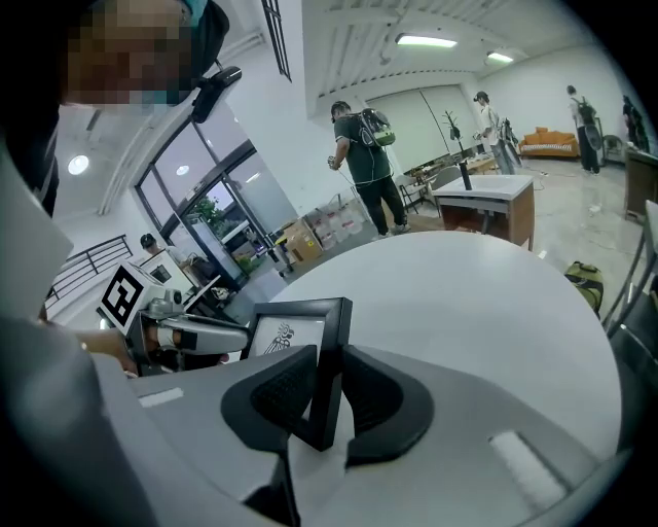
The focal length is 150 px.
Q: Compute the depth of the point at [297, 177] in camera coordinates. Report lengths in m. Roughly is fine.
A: 2.8
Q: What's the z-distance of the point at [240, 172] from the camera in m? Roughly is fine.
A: 2.9
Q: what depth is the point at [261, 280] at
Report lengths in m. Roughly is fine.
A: 3.6
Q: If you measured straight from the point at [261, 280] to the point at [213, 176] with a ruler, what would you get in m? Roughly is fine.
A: 2.7
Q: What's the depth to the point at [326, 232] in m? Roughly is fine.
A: 2.8
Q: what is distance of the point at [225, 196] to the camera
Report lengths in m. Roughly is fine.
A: 3.2
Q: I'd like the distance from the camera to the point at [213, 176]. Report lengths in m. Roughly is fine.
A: 2.7
